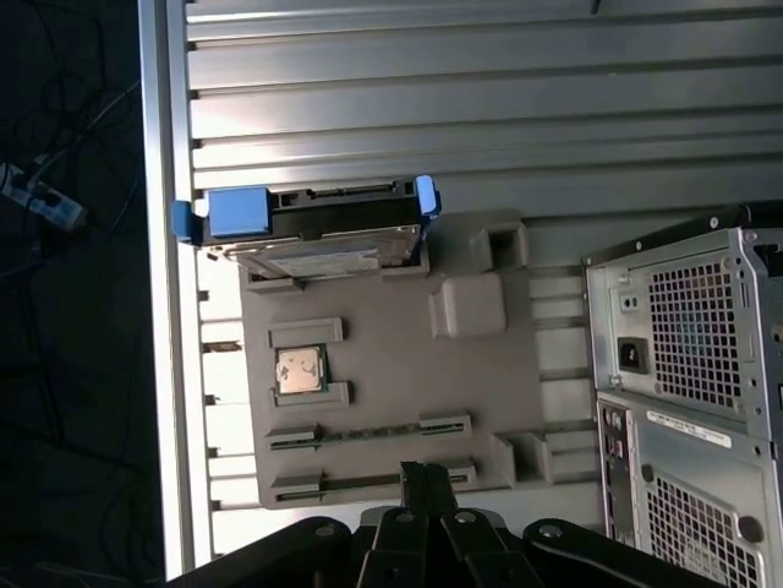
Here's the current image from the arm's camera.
Edge to edge, the small silvery chip at <300, 366> spans 3.3 centimetres.
In this image, the depth of the small silvery chip at <300, 366> is roughly 35.5 centimetres.
